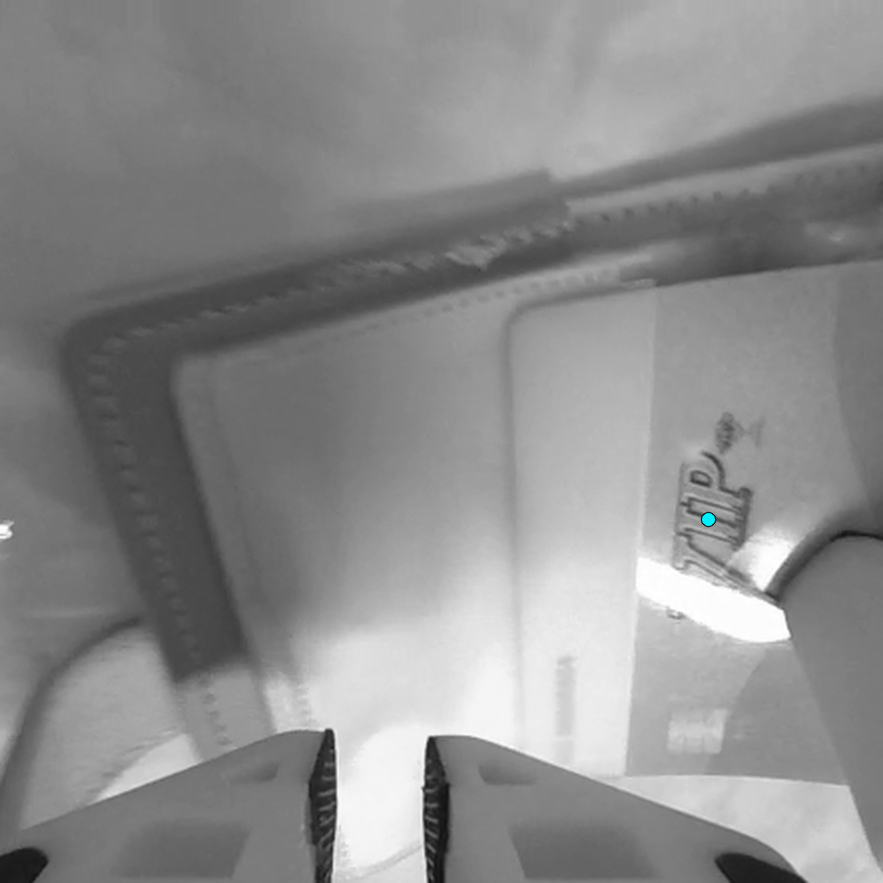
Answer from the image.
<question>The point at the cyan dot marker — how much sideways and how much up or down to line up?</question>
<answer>The offset is 4.4 cm right and 2.1 cm up.</answer>
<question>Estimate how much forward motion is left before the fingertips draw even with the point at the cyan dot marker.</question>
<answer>2.4 cm from the fingertips.</answer>
